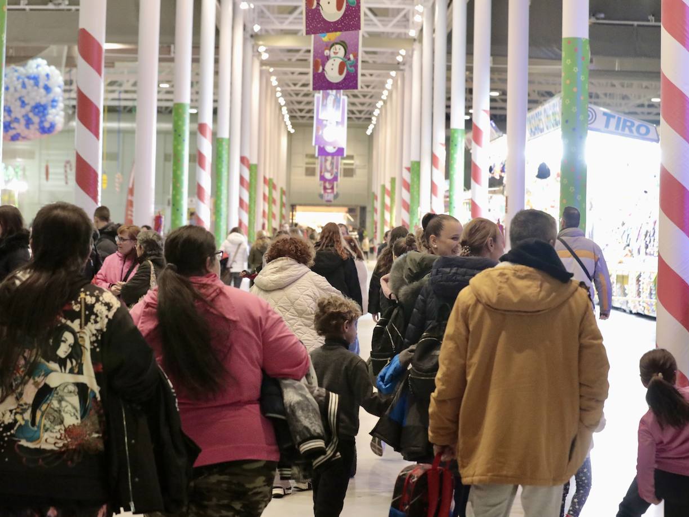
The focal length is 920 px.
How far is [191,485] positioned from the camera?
2.81m

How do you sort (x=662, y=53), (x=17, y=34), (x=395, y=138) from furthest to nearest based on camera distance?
(x=395, y=138)
(x=17, y=34)
(x=662, y=53)

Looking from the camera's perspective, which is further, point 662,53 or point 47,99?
point 47,99

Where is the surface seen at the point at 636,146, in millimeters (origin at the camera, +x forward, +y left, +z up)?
(14865, -4687, 1800)

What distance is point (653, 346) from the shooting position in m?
12.2

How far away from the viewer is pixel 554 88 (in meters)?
29.7

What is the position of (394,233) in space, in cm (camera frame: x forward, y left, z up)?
(825, -44, 22)

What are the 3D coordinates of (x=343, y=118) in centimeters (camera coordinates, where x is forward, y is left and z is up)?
(2503, 2, 378)

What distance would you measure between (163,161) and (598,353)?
36.5 m

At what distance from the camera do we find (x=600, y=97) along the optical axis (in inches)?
1240

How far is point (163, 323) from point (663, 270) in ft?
14.2

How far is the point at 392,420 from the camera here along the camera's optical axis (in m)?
3.72

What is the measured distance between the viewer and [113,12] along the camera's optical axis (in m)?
22.3

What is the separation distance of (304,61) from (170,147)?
9.80 m

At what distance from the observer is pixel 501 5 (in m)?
23.3

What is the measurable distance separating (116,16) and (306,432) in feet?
69.4

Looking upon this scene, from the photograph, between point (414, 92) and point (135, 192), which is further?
point (414, 92)

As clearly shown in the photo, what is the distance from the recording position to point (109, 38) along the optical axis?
22.3 m

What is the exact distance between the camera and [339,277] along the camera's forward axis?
6.85 m

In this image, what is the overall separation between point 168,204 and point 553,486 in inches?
1358

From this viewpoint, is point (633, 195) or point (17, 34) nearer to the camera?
point (633, 195)

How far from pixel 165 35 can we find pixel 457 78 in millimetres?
8239

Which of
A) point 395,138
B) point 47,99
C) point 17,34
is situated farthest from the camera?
point 395,138
